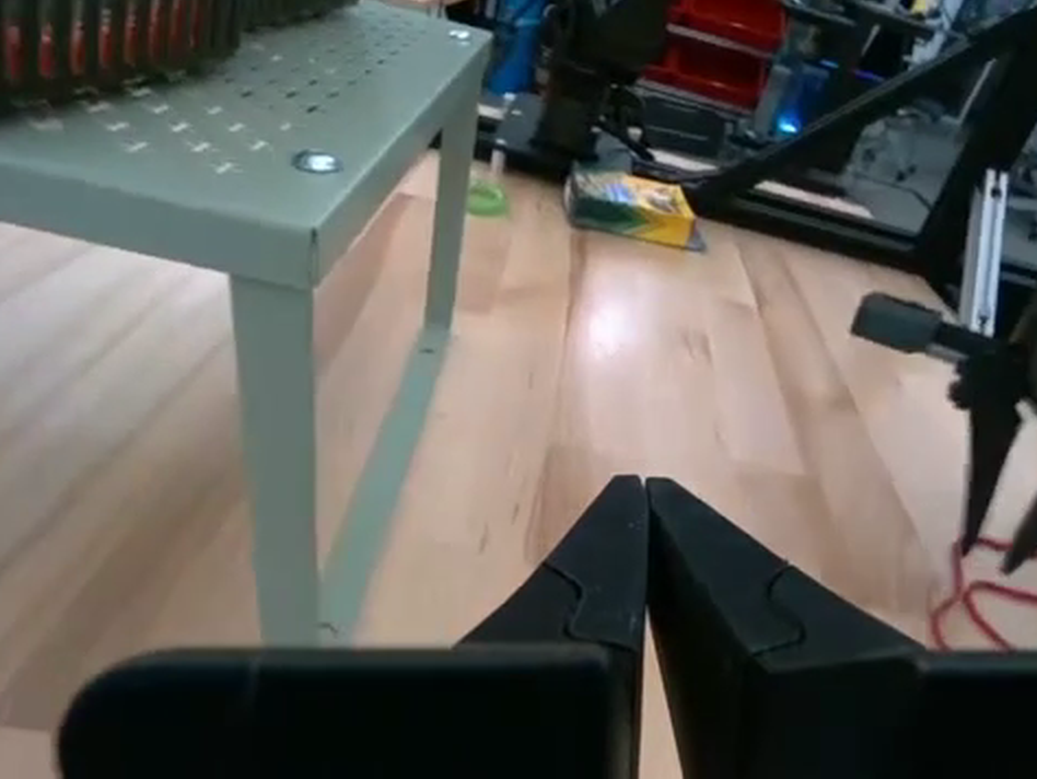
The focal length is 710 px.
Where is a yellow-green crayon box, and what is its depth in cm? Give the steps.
Pixel: (631, 206)
Edge pixels: (566, 192), (694, 219)
Apparent size = √((694 - 566)² + (219 - 192)²) = 131 px
True size ≈ 10.4 cm
Depth = focal length · true size / apparent size = 710 · 10.4 / 131 = 56.4 cm
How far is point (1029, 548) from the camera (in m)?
0.305
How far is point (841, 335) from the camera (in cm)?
51.4
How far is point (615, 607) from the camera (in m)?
0.066
